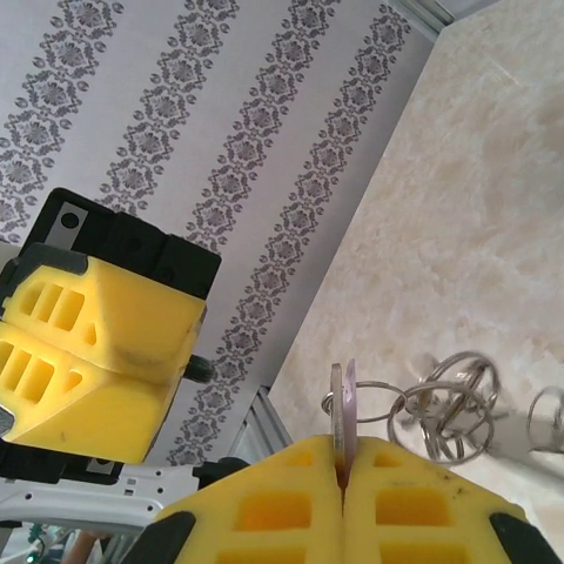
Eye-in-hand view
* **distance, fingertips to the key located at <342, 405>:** 0.7 in
